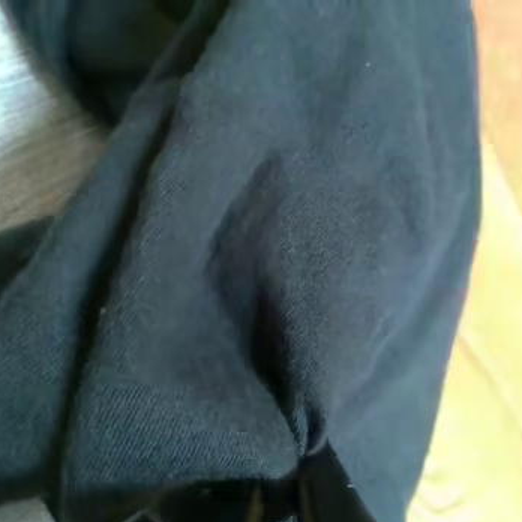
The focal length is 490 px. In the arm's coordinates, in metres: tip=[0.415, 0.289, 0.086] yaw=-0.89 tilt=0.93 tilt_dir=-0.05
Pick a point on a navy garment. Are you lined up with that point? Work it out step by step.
Navy garment: pixel (125, 312)
Where the gripper would land if lowered vertically: (91, 406)
Offset right in the image ≈ -0.026 m (measured in the arm's xy plane; from this camera angle, the point appears right of the landing spot)
Offset up in the image ≈ 0.025 m
Image right, in the arm's axes = (cos(yaw), sin(yaw)) = (cos(-0.89), sin(-0.89)) = (0.629, -0.777)
Image up, in the arm's axes = (-sin(yaw), cos(yaw)) = (0.777, 0.629)
Move = offset right × image right + offset up × image up = -0.026 × (0.629, -0.777) + 0.025 × (0.777, 0.629) = (0.003, 0.036) m
Target = tip + move = (0.415, 0.289) + (0.003, 0.036) = (0.418, 0.325) m
Length of the move = √(0.003² + 0.036²) = 0.036 m
Lined up (within 0.02 m)? 0.036 ≥ 0.02, so no
